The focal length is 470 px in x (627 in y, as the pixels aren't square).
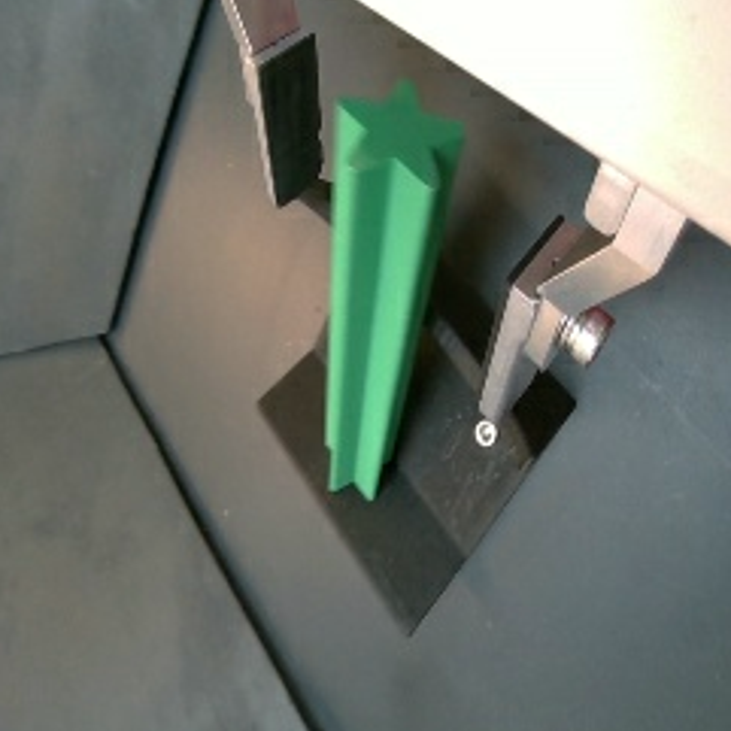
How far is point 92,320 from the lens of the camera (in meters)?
0.387

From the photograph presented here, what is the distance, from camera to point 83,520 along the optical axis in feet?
1.140

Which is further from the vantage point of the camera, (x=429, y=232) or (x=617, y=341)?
(x=617, y=341)

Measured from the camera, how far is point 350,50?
0.250 m

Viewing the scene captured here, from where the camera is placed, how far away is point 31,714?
0.999ft

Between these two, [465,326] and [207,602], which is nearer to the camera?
[465,326]

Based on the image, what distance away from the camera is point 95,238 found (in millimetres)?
358

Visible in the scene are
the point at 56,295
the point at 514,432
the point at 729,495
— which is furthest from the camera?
the point at 56,295

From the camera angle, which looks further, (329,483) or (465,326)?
(329,483)

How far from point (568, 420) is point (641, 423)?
28 mm

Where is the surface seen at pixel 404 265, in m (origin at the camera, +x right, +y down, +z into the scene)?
(0.011, -0.021, 0.135)

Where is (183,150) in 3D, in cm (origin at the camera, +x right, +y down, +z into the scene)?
(-12.8, -11.3, 32.9)

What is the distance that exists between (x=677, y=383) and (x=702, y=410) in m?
0.011

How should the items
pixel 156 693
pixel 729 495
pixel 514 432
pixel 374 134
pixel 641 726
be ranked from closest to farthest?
pixel 374 134 < pixel 514 432 < pixel 729 495 < pixel 641 726 < pixel 156 693

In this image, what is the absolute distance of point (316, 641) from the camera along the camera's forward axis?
301 mm

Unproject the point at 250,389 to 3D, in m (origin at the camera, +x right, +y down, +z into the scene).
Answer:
(-0.076, 0.012, 0.313)

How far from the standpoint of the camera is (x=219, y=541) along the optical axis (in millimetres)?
345

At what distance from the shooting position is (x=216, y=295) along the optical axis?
32.4cm

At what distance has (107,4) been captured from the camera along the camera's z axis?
0.966 feet

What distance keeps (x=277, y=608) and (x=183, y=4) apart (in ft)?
0.987

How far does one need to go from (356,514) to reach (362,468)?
0.021m

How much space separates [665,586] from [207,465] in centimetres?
28.3
